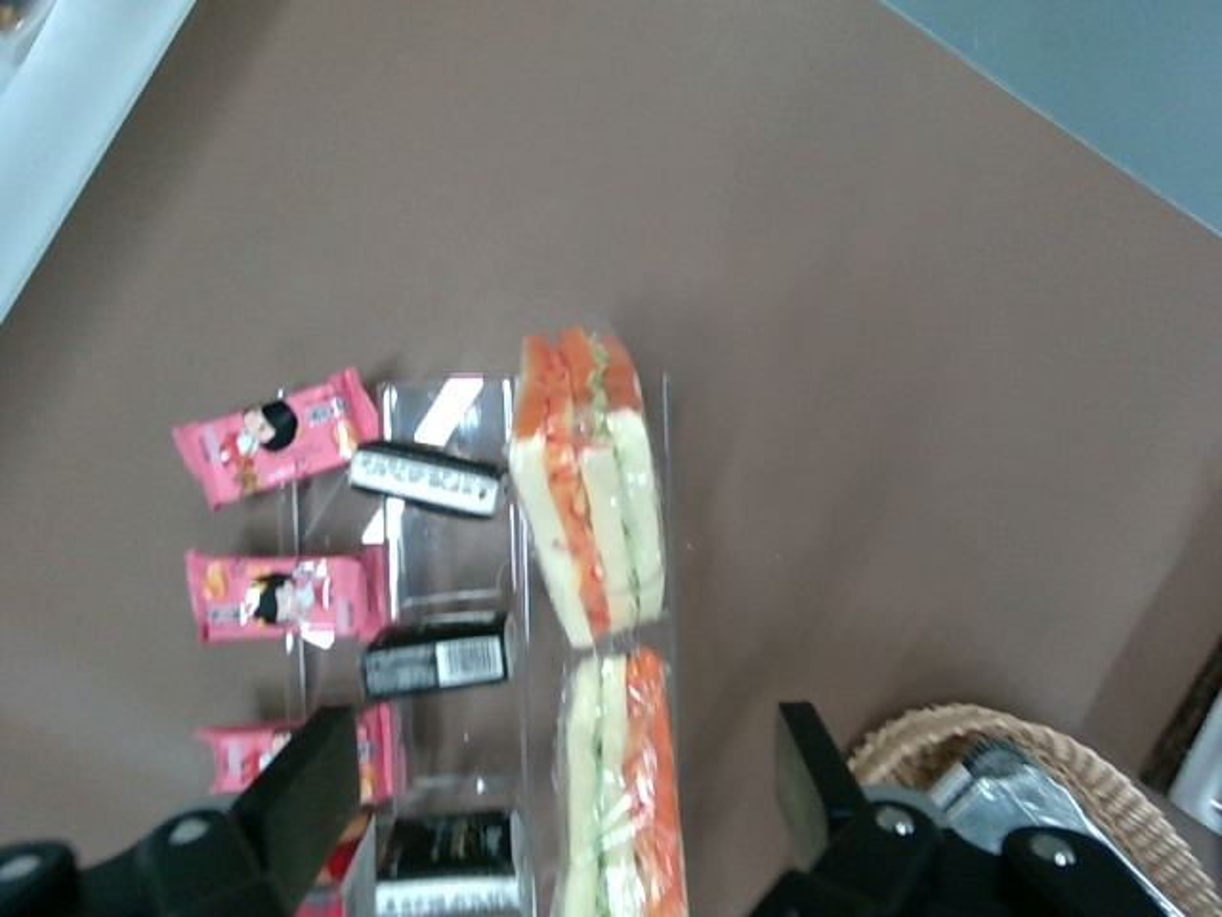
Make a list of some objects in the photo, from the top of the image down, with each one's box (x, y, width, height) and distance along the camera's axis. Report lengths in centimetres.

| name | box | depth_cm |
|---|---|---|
| wrapped sandwich | [510, 329, 154, 319] | 27.1 |
| pink snack packet | [174, 367, 204, 143] | 44.1 |
| clear plastic tray | [279, 374, 399, 543] | 51.4 |
| pink snack packet | [185, 546, 201, 104] | 44.4 |
| wrapped sandwich | [552, 650, 135, 267] | 30.6 |
| wicker basket | [850, 705, 372, 212] | 48.3 |

